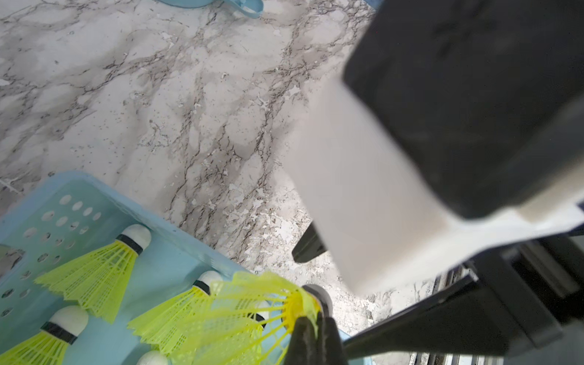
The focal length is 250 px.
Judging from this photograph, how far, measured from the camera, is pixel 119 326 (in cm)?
24.7

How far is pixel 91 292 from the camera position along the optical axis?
0.729ft

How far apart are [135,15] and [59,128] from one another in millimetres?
181

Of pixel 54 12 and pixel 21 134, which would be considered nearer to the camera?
pixel 21 134

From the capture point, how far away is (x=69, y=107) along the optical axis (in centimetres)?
30.5

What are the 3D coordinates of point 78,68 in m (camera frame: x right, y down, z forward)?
(-0.255, -0.129, 0.322)

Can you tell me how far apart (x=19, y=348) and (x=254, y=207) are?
8.54 inches

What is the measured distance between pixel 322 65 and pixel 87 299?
412 mm

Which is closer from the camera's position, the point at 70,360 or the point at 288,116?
the point at 70,360

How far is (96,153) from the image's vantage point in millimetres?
296

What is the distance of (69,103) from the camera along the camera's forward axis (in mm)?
306

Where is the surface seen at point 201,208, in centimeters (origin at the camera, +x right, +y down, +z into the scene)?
(-10.6, 2.9, 30.3)

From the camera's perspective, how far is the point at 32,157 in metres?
0.280

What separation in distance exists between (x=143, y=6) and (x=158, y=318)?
0.388 metres

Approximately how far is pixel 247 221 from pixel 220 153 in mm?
91

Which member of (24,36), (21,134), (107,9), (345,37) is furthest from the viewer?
(345,37)

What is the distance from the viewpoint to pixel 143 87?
1.096 feet

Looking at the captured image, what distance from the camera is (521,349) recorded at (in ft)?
0.278

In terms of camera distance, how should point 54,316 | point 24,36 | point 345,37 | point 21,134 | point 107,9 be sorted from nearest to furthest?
point 54,316, point 21,134, point 24,36, point 107,9, point 345,37

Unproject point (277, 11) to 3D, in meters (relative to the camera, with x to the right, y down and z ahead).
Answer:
(-0.023, -0.277, 0.439)

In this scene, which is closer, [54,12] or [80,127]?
[80,127]

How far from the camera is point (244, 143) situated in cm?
34.3

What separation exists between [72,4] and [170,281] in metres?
0.358
